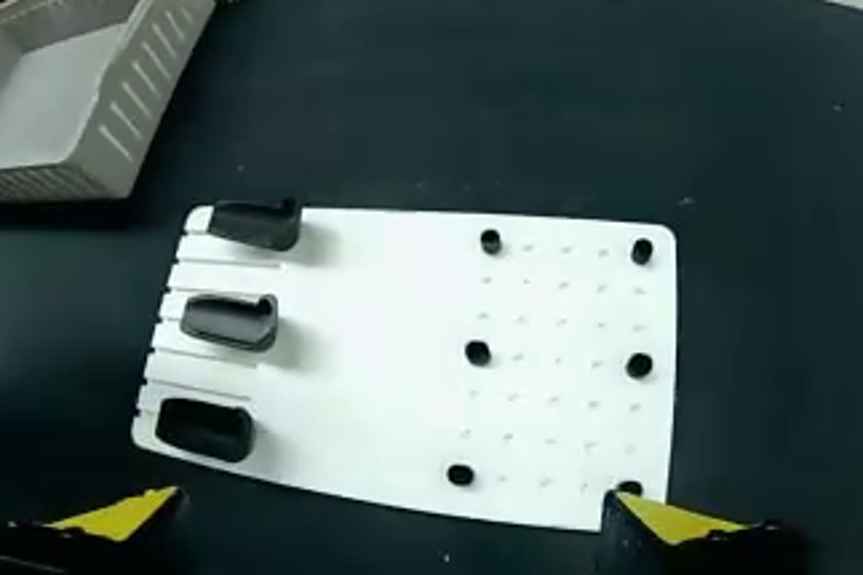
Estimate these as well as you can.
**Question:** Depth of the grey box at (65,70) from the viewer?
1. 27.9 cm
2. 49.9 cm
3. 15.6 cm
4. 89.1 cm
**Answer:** 2. 49.9 cm

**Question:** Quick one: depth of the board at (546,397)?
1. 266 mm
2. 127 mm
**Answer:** 1. 266 mm

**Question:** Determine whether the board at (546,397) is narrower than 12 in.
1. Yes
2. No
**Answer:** 1. Yes

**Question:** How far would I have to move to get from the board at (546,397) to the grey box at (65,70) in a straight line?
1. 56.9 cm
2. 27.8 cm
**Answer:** 1. 56.9 cm

